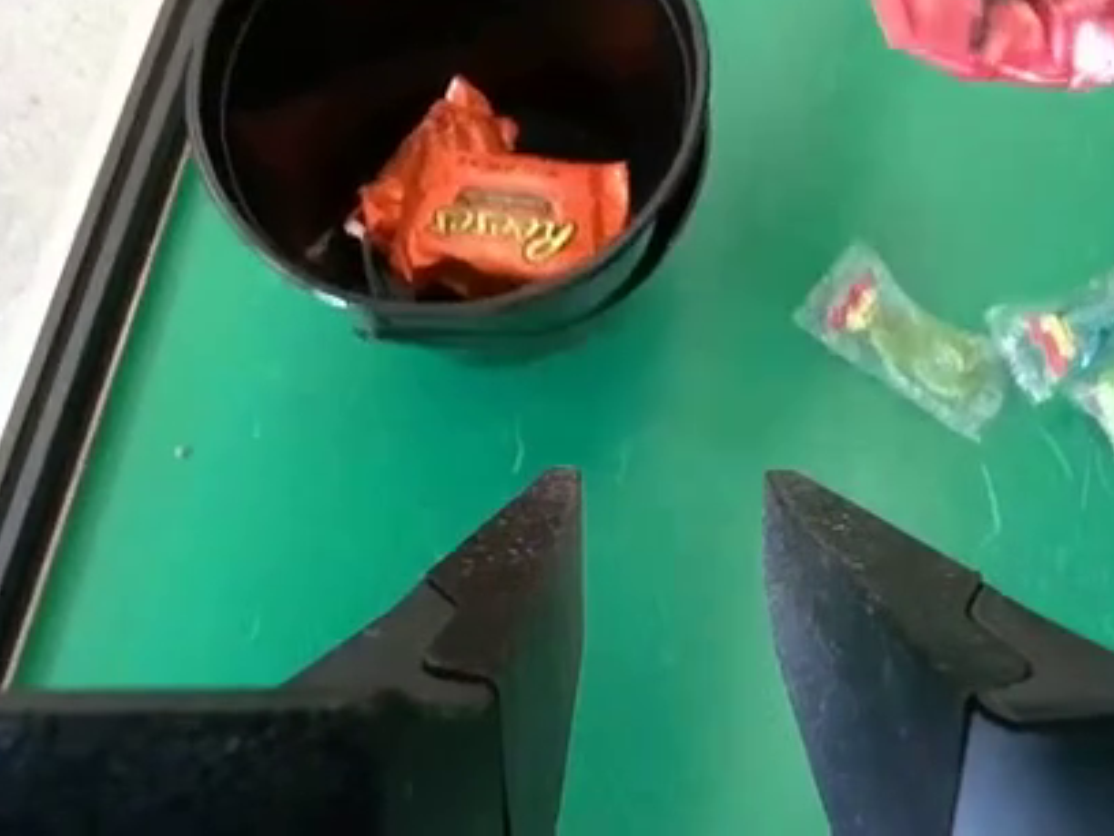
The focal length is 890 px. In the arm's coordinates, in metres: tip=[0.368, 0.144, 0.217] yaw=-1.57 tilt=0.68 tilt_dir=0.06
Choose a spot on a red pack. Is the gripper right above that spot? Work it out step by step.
Red pack: pixel (1027, 4)
Spot straight below the gripper: (655, 607)
Gap right in the image ≈ 0.089 m
Gap up in the image ≈ 0.127 m
Image right, in the arm's axes = (cos(yaw), sin(yaw)) = (cos(-1.57), sin(-1.57)) = (0.001, -1.000)
Image up, in the arm's axes = (-sin(yaw), cos(yaw)) = (1.000, 0.001)
Move = gap right × image right + gap up × image up = 0.089 × (0.001, -1.000) + 0.127 × (1.000, 0.001) = (0.127, -0.089) m
Goal = tip + move = (0.368, 0.144) + (0.127, -0.089) = (0.495, 0.055) m
Distance to move = √(0.127² + (-0.089)²) = 0.155 m
Lined up (within 0.02 m)? 0.155 ≥ 0.02, so no
